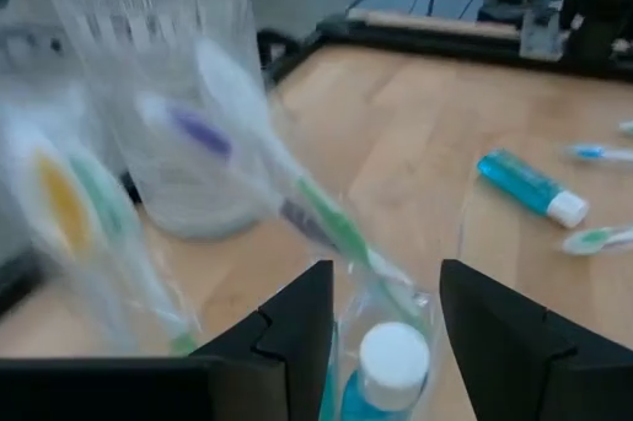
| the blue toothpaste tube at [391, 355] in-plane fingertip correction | right: 0.3 cm, then down: 3.2 cm |
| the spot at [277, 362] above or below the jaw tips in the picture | below |
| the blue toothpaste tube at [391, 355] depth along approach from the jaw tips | 0.5 cm |
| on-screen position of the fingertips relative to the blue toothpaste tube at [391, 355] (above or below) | above |
